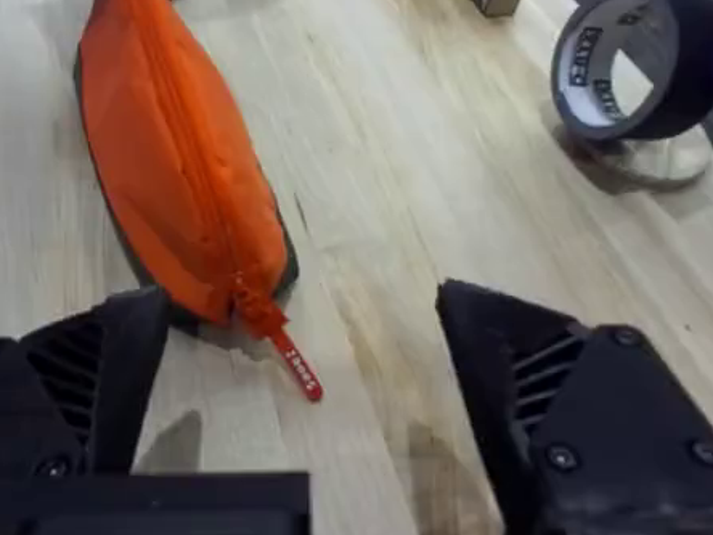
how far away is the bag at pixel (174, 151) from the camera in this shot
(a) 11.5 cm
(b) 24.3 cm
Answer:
(b) 24.3 cm
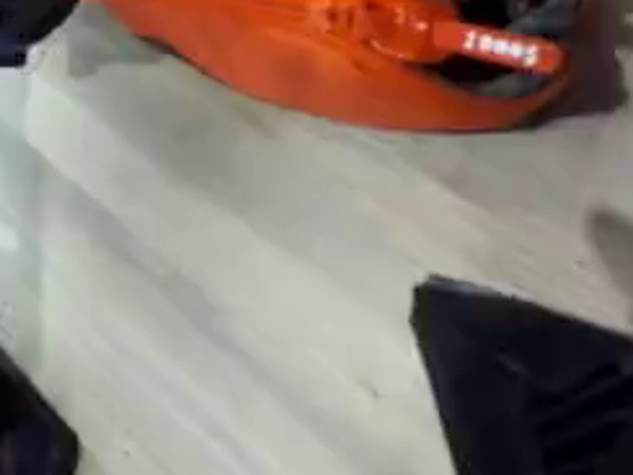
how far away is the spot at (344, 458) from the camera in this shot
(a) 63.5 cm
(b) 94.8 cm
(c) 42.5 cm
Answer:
(c) 42.5 cm
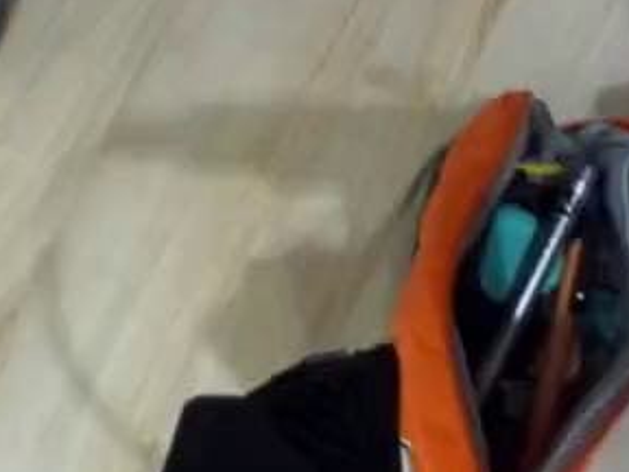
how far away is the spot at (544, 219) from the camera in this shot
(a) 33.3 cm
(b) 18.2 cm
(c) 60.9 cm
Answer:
(a) 33.3 cm
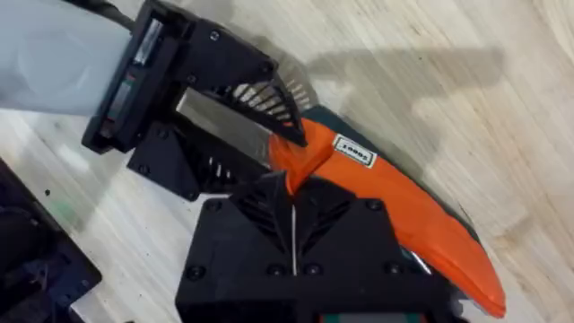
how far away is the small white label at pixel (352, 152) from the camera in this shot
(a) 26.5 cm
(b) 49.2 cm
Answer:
(a) 26.5 cm
